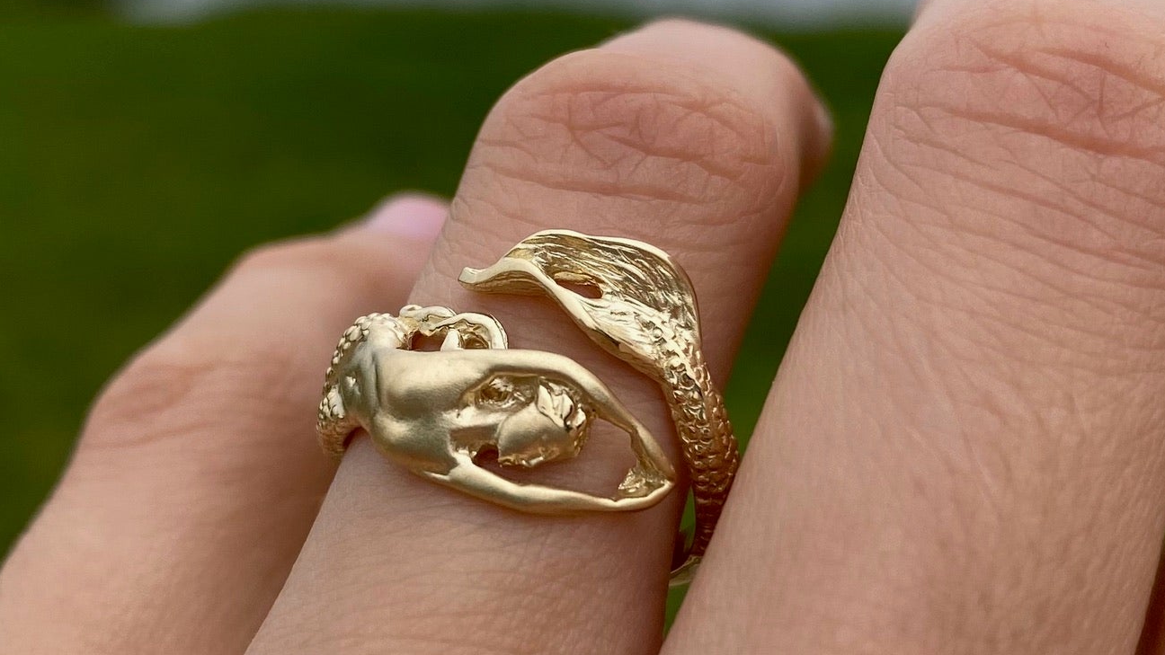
Prompt: the depth at the gold ring at pixel <538, 384> in centimeters?
Response: The camera is separated from the gold ring at pixel <538, 384> by 9.8cm.

Prompt: Tell me the width of the gold ring at pixel <538, 384> in the real world. Report lengths in centimeters.
Response: The gold ring at pixel <538, 384> is approximately 2.0cm in width.

